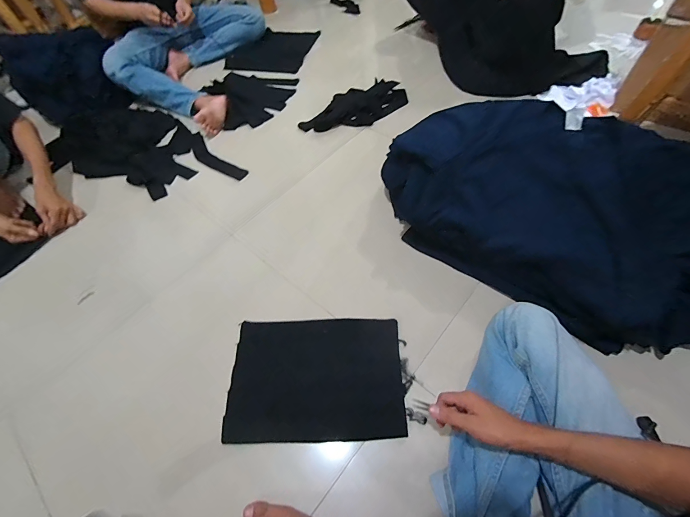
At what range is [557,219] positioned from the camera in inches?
25.94

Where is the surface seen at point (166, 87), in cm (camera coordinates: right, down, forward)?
(-64.4, -61.7, 115.2)

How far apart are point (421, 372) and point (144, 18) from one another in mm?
1600

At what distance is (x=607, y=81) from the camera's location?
1068mm

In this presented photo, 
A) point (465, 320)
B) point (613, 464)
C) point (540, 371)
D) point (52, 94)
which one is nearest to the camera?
point (613, 464)

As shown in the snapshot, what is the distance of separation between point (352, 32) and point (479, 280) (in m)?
2.030

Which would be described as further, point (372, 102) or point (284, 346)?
point (372, 102)

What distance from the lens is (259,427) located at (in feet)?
2.035

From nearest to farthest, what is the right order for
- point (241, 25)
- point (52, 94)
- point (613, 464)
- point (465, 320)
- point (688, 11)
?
1. point (613, 464)
2. point (465, 320)
3. point (688, 11)
4. point (52, 94)
5. point (241, 25)

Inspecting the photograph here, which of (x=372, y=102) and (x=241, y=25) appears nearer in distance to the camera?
(x=372, y=102)

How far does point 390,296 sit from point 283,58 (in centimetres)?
124.9

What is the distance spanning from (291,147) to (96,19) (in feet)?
3.354

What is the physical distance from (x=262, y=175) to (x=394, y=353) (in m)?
0.675

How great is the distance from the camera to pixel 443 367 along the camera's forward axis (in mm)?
648

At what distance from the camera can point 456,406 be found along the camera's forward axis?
20.03 inches

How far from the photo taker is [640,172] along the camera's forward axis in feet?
1.962

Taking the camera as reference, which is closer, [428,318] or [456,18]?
[428,318]

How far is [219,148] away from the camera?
107.7 cm

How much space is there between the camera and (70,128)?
1.223 meters

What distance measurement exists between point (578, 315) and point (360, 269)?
0.464 metres

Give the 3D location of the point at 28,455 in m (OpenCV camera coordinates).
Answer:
(-0.617, 0.385, 0.622)

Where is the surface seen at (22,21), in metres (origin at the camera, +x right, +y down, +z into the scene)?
(-1.255, -0.920, 1.241)

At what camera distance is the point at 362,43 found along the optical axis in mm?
2087
